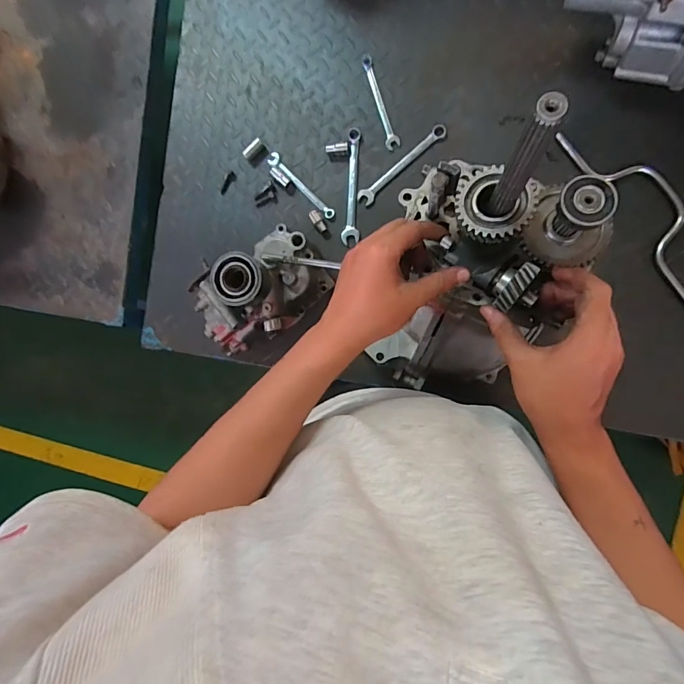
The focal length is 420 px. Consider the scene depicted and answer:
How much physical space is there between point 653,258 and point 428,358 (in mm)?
401

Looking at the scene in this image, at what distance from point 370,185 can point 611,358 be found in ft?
1.681

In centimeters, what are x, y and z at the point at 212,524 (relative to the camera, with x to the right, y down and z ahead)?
(-7.4, 10.5, 24.2)

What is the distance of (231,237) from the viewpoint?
0.760 m

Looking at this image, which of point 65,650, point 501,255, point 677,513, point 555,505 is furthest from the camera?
point 677,513

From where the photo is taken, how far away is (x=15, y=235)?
81.4cm

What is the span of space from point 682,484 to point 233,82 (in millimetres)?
1536

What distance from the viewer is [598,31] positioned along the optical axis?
653 millimetres

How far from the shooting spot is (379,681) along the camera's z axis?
0.159 metres

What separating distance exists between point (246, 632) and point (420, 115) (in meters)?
0.753

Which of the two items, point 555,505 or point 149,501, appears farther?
point 149,501

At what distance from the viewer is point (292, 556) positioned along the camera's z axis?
204 mm

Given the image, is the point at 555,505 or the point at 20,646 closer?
the point at 20,646

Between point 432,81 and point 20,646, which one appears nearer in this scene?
point 20,646

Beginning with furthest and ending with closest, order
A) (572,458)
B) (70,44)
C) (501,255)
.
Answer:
(70,44), (501,255), (572,458)

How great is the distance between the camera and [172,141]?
2.511 ft

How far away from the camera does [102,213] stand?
0.801 metres

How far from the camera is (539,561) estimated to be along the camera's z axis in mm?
227

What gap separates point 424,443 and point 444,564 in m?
0.100

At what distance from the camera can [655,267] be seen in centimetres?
65.8

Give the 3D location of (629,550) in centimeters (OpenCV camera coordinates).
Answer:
(21.8, 15.9, 32.2)

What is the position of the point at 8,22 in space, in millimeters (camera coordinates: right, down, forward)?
(-646, -618, 818)

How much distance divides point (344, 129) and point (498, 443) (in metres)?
0.604
